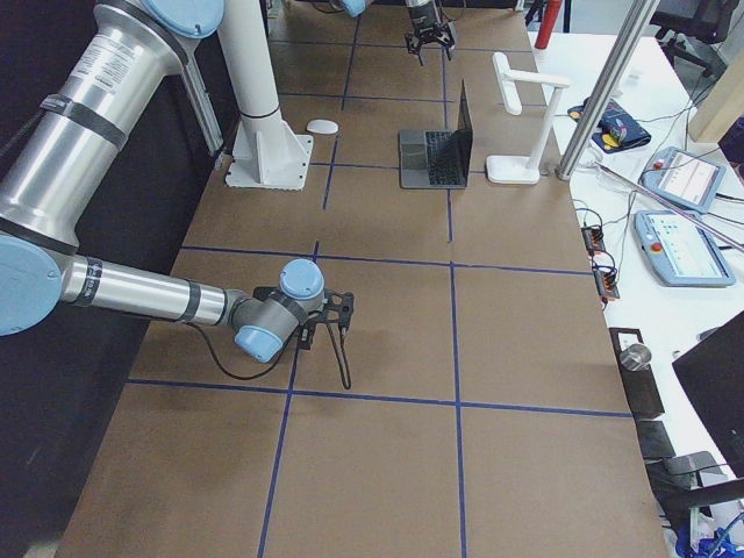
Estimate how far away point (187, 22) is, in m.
0.54
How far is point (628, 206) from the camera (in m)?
1.51
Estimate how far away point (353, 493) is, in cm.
89.9
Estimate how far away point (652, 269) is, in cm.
134.7
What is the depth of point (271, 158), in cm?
140.5
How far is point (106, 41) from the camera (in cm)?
52.1
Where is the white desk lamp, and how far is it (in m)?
(526, 169), 1.440 m
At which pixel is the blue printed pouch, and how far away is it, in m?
(616, 128), 1.719 m
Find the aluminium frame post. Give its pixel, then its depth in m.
(598, 112), 1.222 m
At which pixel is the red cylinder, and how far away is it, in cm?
(549, 19), 201.4 cm
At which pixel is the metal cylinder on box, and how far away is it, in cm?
(636, 357), 108.0 cm
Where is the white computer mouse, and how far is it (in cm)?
(315, 126), 157.8 cm
